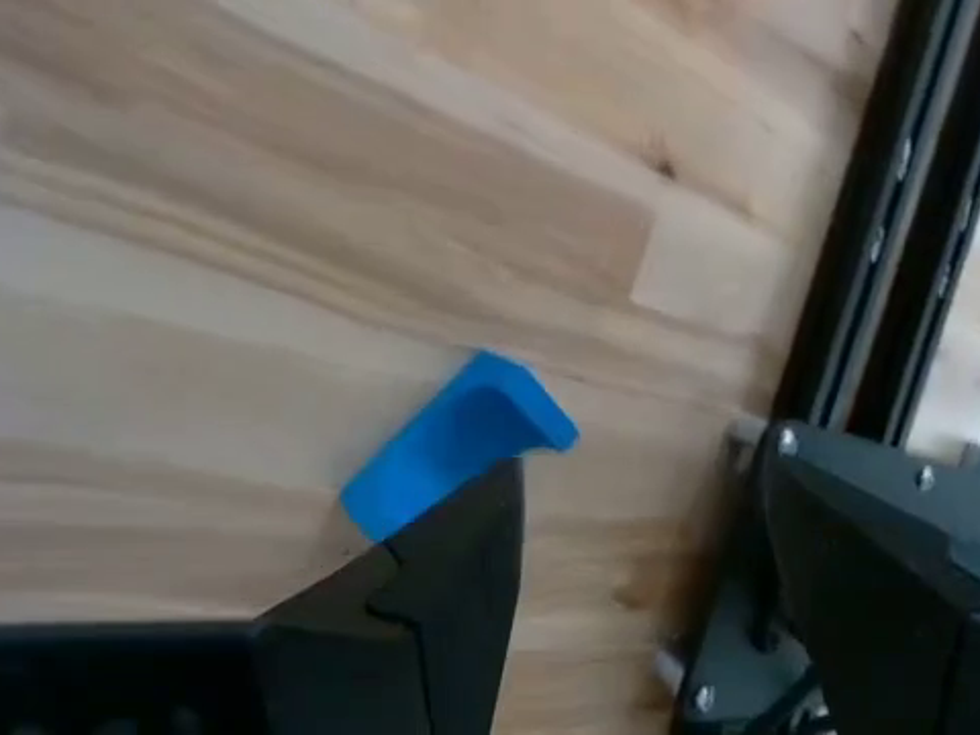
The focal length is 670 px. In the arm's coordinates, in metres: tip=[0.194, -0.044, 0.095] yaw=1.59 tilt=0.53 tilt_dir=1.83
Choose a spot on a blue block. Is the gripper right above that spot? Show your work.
Blue block: at (493, 417)
Going straight down, the gripper lands at: (443, 354)
Offset right in the image ≈ 0.013 m
Offset up in the image ≈ -0.020 m
Image right, in the arm's axes = (cos(yaw), sin(yaw)) = (cos(1.59), sin(1.59)) = (-0.019, 1.000)
Image up, in the arm's axes = (-sin(yaw), cos(yaw)) = (-1.000, -0.019)
Move = offset right × image right + offset up × image up = 0.013 × (-0.019, 1.000) + (-0.020) × (-1.000, -0.019) = (0.020, 0.013) m
Target = tip + move = (0.194, -0.044) + (0.020, 0.013) = (0.214, -0.031) m
Distance to move = √(0.020² + 0.013²) = 0.024 m
Lined up (within 0.02 m)? 0.024 ≥ 0.02, so no
